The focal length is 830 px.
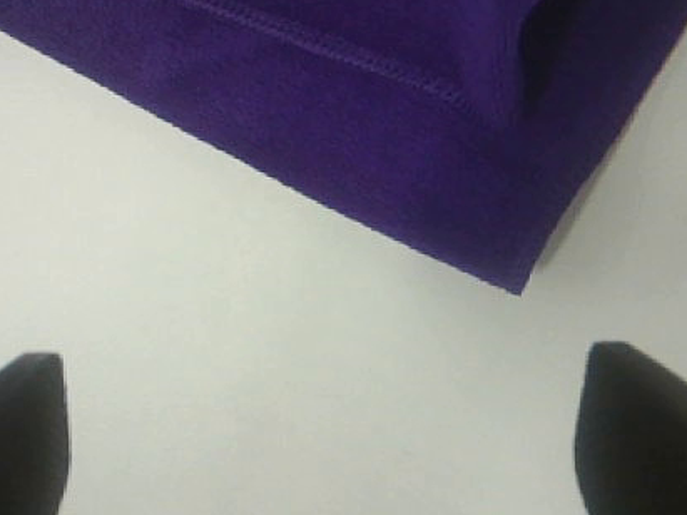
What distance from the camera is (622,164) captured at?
8.56 inches

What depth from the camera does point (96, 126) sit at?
0.846ft

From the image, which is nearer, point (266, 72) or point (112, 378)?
point (266, 72)

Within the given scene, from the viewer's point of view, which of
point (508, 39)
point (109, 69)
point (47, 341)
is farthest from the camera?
point (47, 341)

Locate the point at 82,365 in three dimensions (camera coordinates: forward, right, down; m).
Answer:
(0.284, -0.088, 0.036)

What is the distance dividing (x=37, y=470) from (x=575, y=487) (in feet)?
0.568

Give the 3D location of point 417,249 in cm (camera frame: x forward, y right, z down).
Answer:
(23.4, 2.0, -0.2)

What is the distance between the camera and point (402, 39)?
0.213 meters

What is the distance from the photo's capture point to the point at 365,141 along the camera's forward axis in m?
0.225

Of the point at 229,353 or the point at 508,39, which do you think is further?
the point at 229,353

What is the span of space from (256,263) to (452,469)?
0.276 feet

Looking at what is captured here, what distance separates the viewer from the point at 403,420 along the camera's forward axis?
0.255 m

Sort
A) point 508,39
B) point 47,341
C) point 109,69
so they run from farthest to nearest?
point 47,341 > point 109,69 > point 508,39

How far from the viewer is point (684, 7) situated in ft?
0.664

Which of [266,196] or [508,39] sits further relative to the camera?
[266,196]

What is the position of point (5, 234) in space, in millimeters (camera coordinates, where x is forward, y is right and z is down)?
(278, -113, -8)

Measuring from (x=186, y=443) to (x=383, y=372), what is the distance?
0.244 ft

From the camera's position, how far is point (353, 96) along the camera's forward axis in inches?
8.74

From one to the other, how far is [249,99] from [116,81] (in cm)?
4.4

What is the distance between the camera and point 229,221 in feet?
0.835

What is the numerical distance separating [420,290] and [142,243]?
9.0cm

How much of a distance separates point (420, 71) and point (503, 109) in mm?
24

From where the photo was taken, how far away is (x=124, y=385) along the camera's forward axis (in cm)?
28.1
